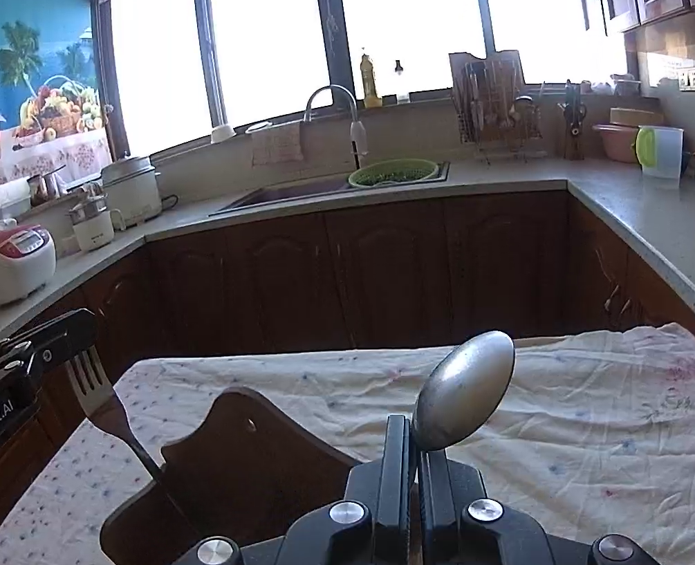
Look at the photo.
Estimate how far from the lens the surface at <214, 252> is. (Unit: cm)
139

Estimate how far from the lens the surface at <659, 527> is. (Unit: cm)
20

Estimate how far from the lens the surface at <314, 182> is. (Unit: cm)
167

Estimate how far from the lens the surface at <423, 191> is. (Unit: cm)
116

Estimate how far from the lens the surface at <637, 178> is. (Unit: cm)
96

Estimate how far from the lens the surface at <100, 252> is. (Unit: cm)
138

